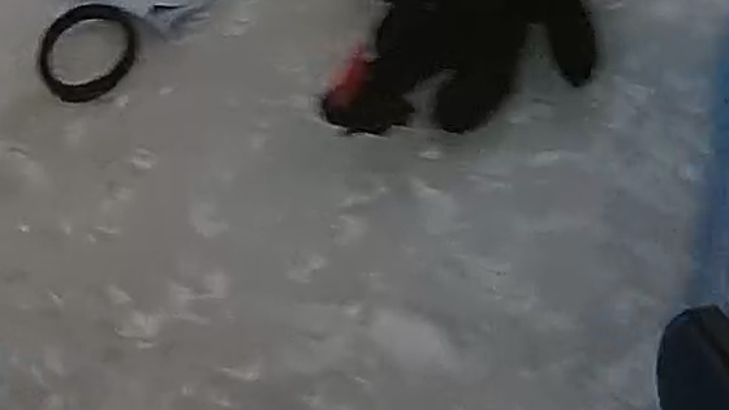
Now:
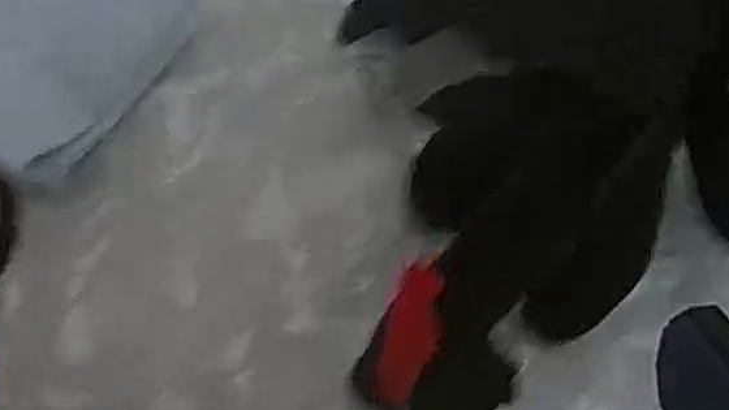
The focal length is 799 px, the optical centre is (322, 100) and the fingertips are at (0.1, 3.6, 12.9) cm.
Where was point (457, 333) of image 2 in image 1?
[378, 82]
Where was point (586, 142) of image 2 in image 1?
out of view
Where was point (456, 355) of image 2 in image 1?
[376, 92]
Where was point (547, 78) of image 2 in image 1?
out of view
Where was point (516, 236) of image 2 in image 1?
[414, 44]
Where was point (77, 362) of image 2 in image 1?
[157, 136]
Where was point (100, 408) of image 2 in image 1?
[166, 164]
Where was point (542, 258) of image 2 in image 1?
[440, 66]
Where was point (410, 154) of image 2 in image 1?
[377, 26]
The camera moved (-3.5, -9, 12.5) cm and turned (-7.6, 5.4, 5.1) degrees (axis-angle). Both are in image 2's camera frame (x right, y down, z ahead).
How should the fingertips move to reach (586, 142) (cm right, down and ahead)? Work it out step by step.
In image 1: out of view, so can't triangulate
Depth: about 17.8 cm
Right of the camera: about 6.1 cm
Down from the camera: about 1.0 cm
Offset = (right, down, depth) - fingertips = (6.1, 1.0, 17.8) - (0.1, 3.6, 12.9) = (6.0, -2.6, 4.9) cm
If I closed now, would that point be between the fingertips? no
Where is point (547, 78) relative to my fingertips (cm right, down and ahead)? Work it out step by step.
In image 1: out of view, so can't triangulate
Depth: about 18.5 cm
Right of the camera = (x - centre x) * depth / focal length = (547 - 322) * 18.5 / 799 = 5.2 cm
Down from the camera = (y - centre y) * depth / focal length = (78 - 100) * 18.5 / 799 = -0.5 cm
Offset = (right, down, depth) - fingertips = (5.2, -0.5, 18.5) - (0.1, 3.6, 12.9) = (5.1, -4.1, 5.6) cm
If I closed now, would that point be between the fingertips? no
